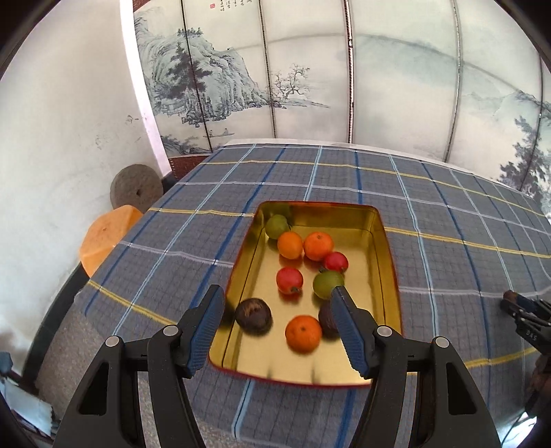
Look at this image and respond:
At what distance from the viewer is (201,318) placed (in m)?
0.08

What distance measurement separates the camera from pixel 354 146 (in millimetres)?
576

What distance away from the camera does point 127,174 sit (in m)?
1.24

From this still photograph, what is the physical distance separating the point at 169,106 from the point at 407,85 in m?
1.49

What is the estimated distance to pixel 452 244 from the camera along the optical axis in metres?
0.27

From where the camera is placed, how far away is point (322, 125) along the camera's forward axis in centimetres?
93.7

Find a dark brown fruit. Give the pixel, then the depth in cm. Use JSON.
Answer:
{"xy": [253, 315], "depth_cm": 21.0}

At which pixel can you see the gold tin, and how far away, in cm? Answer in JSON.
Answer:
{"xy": [378, 241], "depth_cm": 26.4}

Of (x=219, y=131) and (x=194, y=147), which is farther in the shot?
(x=194, y=147)

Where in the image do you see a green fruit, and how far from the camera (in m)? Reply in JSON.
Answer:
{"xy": [327, 283], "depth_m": 0.224}

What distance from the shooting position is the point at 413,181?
16.49 inches

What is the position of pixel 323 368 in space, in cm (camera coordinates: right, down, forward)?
(4.9, 14.1, 18.4)

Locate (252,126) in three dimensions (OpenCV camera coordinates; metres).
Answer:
(-0.146, -0.657, 1.191)

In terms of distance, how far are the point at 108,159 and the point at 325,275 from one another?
1650mm

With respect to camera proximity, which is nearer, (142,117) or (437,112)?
(437,112)

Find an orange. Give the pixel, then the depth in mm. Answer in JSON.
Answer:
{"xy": [303, 334], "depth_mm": 188}

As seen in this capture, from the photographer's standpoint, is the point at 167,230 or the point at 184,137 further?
the point at 184,137

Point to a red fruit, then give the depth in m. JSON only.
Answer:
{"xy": [290, 280], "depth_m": 0.238}

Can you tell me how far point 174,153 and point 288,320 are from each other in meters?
1.72

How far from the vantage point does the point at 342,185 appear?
1.372 feet

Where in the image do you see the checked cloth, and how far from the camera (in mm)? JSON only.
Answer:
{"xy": [154, 268], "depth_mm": 302}

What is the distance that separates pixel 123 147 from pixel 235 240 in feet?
5.09

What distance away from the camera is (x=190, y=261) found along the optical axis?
30.7 cm
